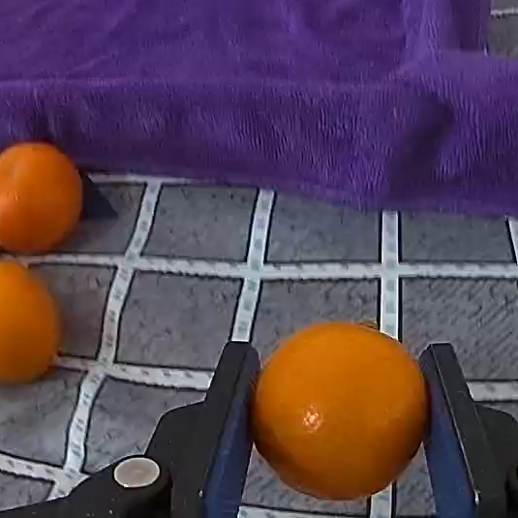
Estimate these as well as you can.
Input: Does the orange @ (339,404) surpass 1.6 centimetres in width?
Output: Yes
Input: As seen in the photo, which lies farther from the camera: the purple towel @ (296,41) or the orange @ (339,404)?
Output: purple towel
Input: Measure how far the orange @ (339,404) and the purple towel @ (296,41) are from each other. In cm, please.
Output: 20.3
